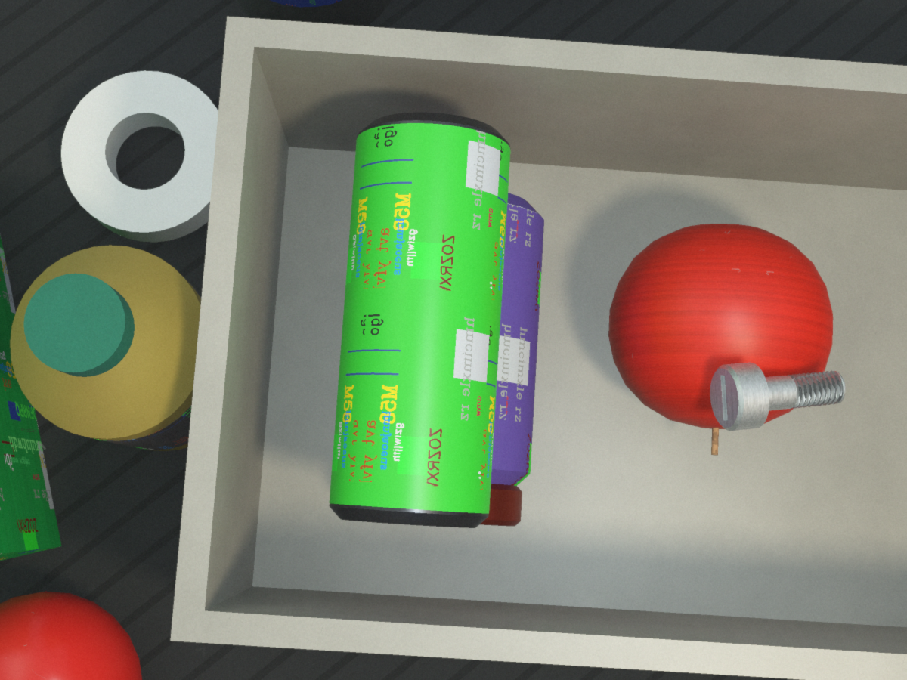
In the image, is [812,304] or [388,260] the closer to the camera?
[388,260]

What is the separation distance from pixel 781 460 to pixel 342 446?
20.2cm

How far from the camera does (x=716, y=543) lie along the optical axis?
51.4cm

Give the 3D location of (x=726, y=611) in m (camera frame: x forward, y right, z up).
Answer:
(0.511, 0.110, -0.109)

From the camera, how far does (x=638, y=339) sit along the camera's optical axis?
460mm

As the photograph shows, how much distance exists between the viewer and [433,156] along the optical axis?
41.0 centimetres

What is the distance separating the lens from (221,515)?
41.2 centimetres

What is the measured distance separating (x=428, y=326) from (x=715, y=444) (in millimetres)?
136

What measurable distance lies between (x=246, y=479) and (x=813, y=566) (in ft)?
0.756

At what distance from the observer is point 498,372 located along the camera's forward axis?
45.9cm

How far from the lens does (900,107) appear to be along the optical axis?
43.2 cm

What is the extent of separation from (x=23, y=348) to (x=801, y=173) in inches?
12.22

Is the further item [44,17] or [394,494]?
[44,17]

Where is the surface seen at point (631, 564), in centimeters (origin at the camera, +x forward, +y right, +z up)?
(51.2, 7.2, -9.0)

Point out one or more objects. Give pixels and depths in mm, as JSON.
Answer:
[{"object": "can", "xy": [421, 323], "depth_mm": 403}]

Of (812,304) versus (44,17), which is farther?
(44,17)

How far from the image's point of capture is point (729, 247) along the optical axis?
0.452 metres

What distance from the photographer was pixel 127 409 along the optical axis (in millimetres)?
408
